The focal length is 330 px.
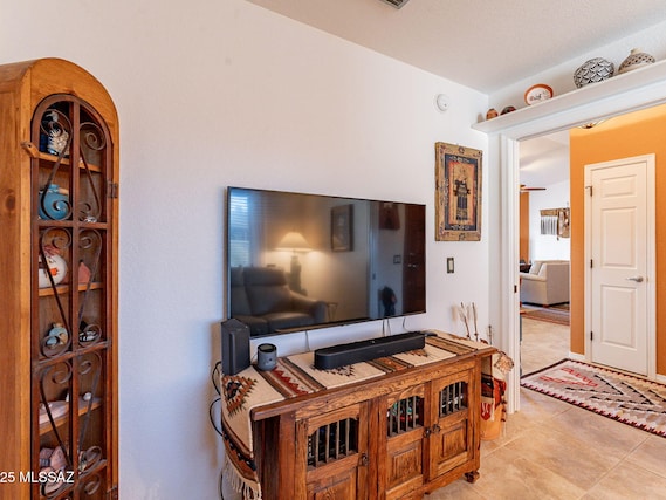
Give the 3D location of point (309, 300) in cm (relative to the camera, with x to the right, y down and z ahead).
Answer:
(-11, 25, 162)

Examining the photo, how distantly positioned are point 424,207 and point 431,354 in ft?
2.86

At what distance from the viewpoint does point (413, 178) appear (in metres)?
2.20

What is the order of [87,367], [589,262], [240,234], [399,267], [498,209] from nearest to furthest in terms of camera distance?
[87,367] < [240,234] < [399,267] < [498,209] < [589,262]

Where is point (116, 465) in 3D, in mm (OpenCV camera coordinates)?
(-770, 770, 1211)

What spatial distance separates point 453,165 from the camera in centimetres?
237

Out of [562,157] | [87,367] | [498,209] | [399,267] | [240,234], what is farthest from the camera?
[562,157]

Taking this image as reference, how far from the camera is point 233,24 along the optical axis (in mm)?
1602

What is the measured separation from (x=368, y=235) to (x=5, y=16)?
1631 millimetres

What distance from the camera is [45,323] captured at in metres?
1.14

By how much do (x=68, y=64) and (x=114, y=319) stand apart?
0.84 metres

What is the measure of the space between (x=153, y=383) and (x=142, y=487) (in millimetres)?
431

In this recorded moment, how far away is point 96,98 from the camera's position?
115 centimetres

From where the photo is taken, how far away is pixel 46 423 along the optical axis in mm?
1044

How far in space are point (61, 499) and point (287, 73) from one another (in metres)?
1.92

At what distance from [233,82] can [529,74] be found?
2.02 metres

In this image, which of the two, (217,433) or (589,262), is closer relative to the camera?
(217,433)

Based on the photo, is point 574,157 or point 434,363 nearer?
point 434,363

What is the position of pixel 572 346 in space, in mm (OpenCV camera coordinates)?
(2695, 1076, 3574)

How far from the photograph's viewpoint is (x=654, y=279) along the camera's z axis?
116 inches

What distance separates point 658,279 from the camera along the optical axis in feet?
9.62

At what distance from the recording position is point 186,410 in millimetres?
1504

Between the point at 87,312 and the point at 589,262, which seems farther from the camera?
the point at 589,262
